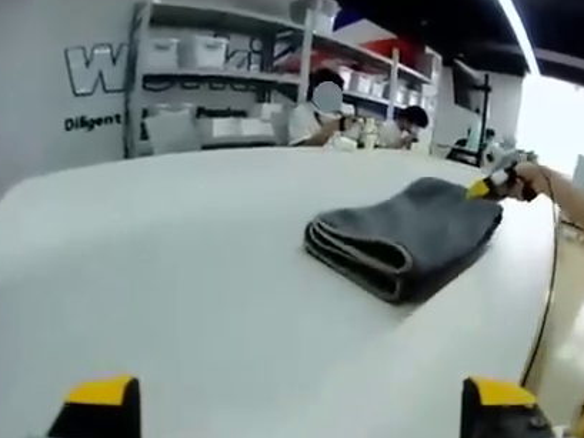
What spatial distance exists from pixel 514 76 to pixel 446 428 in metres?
6.580

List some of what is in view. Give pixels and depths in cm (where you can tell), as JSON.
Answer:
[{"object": "dark grey towel", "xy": [407, 234]}, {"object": "white table", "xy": [179, 317], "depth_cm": 22.8}]

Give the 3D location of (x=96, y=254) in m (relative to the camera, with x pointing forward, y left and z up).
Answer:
(0.314, 0.244, -0.038)

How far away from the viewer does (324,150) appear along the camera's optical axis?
4.587 feet

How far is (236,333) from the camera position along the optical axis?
0.710ft

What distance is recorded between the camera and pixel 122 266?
0.295 metres

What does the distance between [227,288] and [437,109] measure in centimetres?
608.7

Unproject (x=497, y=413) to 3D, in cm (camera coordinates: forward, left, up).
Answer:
(6.7, -6.8, -6.4)

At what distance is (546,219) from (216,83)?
289.2 centimetres

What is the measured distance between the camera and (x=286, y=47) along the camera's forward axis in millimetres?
3048

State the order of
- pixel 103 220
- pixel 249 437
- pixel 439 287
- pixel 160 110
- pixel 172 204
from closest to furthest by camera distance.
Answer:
pixel 249 437, pixel 439 287, pixel 103 220, pixel 172 204, pixel 160 110

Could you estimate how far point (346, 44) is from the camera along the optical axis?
2.846 m

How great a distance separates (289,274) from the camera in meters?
0.305

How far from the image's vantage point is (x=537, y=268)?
1.118 ft

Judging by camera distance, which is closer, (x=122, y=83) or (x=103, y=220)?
(x=103, y=220)

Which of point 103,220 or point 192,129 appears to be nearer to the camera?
point 103,220

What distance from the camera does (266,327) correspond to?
0.739 ft

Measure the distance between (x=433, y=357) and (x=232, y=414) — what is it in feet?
0.499
